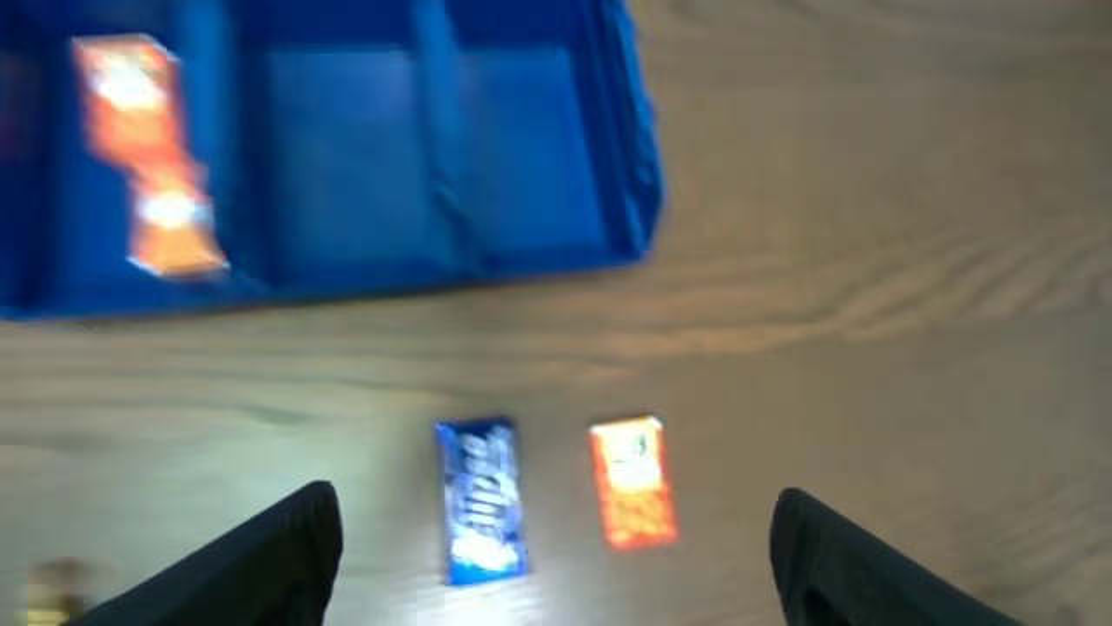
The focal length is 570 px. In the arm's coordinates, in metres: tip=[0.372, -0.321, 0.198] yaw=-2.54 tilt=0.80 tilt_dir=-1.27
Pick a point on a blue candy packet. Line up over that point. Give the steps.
Blue candy packet: pixel (482, 498)
Going straight down, the gripper lands at: (453, 493)
Gap right in the image: about 0.013 m
Gap up in the image: about -0.002 m
Image right, in the arm's axes = (cos(yaw), sin(yaw)) = (cos(-2.54), sin(-2.54)) = (-0.824, -0.566)
Image up, in the arm's axes = (-sin(yaw), cos(yaw)) = (0.566, -0.824)
Move = gap right * image right + gap up * image up = 0.013 * (-0.824, -0.566) + (-0.002) * (0.566, -0.824) = (-0.012, -0.006) m
Target = tip + move = (0.372, -0.321) + (-0.012, -0.006) = (0.360, -0.327) m
Distance to move = sqrt((-0.012)^2 + (-0.006)^2) = 0.013 m
Lined up before moving (within 0.02 m)? 0.013 < 0.02, so yes
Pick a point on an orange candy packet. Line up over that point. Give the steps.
Orange candy packet: pixel (629, 482)
Going straight down, the gripper lands at: (453, 493)
Gap right in the image: about 0.088 m
Gap up in the image: about 0.008 m
Image right, in the arm's axes = (cos(yaw), sin(yaw)) = (cos(-2.54), sin(-2.54)) = (-0.824, -0.566)
Image up, in the arm's axes = (-sin(yaw), cos(yaw)) = (0.566, -0.824)
Move = gap right * image right + gap up * image up = 0.088 * (-0.824, -0.566) + 0.008 * (0.566, -0.824) = (-0.068, -0.056) m
Target = tip + move = (0.372, -0.321) + (-0.068, -0.056) = (0.304, -0.377) m
Distance to move = sqrt((-0.068)^2 + (-0.056)^2) = 0.088 m
Lined up before moving (within 0.02 m)? 0.088 >= 0.02, so no
